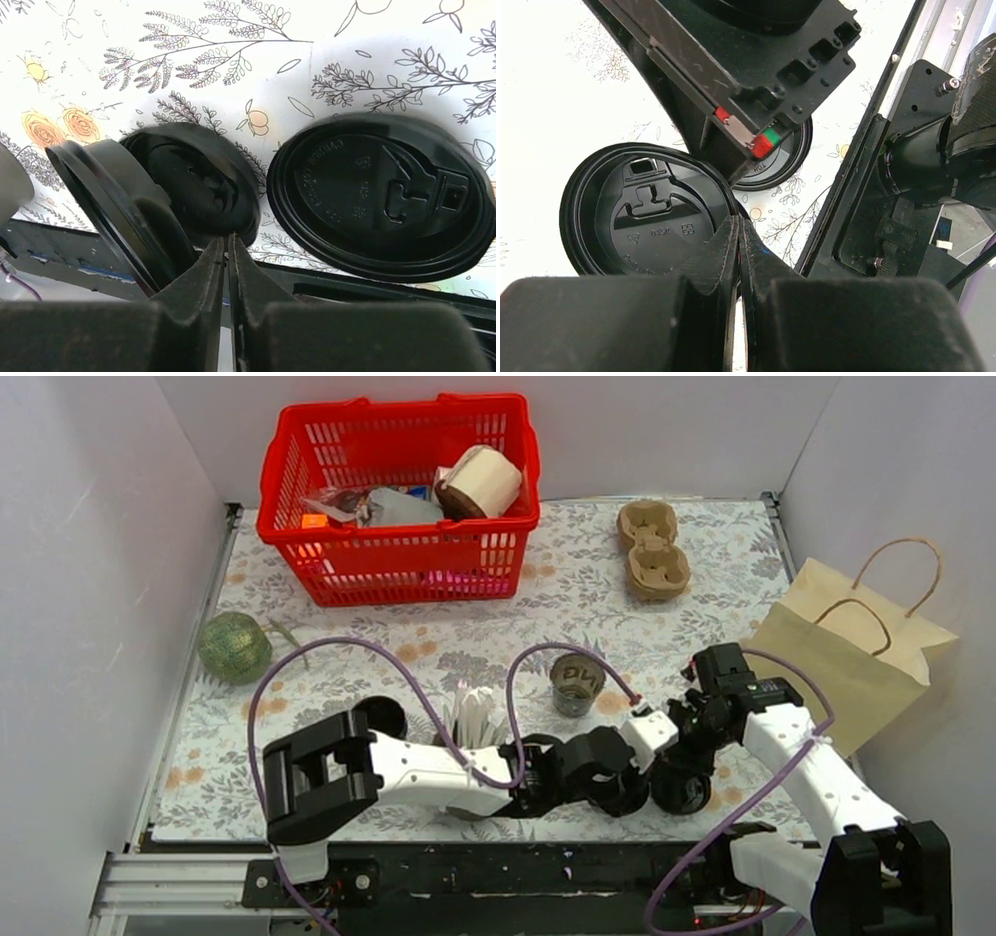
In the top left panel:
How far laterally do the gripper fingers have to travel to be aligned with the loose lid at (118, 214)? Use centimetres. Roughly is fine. left: 4
